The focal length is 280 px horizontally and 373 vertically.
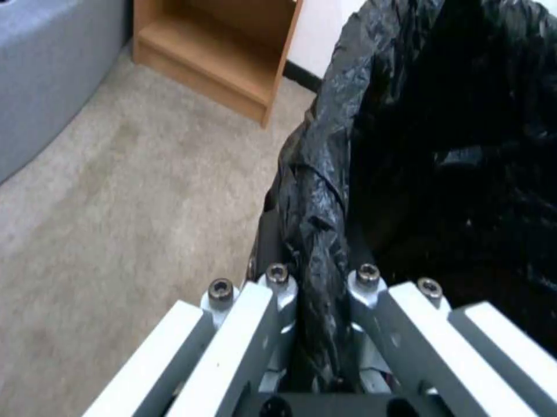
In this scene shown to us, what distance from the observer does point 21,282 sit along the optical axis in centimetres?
40.2

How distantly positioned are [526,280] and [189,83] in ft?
2.63

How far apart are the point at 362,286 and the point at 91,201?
0.56 m

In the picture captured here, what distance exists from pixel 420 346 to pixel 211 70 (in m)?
0.81

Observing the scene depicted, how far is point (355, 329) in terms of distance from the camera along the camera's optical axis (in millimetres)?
92

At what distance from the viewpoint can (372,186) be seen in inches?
7.88

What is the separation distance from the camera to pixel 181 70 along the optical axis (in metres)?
0.79

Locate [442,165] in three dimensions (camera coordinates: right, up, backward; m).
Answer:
(0.118, 0.023, -0.205)

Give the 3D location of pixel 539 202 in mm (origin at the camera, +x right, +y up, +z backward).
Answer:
(177, 2, -193)

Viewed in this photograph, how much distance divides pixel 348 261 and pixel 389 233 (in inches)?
5.46

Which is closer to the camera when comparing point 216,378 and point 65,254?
point 216,378

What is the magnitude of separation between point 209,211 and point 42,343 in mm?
311

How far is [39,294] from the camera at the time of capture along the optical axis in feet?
1.32

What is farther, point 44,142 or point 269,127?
point 269,127

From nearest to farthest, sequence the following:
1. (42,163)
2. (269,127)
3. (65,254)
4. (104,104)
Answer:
(65,254) < (42,163) < (104,104) < (269,127)

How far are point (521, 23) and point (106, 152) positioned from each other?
64.8cm

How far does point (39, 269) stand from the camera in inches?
16.52

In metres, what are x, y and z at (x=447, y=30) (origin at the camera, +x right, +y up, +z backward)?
(0.095, 0.076, -0.161)

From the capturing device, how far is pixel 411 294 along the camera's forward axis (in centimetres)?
7.9

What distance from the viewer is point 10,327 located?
370 mm

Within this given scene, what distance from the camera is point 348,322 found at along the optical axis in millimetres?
93

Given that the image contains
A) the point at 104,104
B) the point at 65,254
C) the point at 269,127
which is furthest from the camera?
the point at 269,127

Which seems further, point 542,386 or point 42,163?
point 42,163
